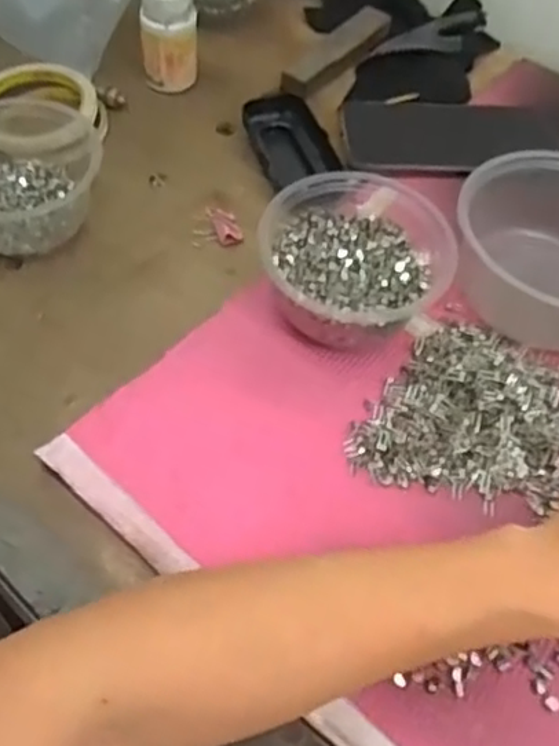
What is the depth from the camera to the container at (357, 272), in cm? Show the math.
Edges: (260, 258), (457, 258)
Actual size across the view ≈ 12.5 cm
Apparent size = 457 - 260 = 197 px
Focal length ≈ 780 px
Depth = focal length × actual size / apparent size = 780 × 12.5 / 197 = 49.5 cm
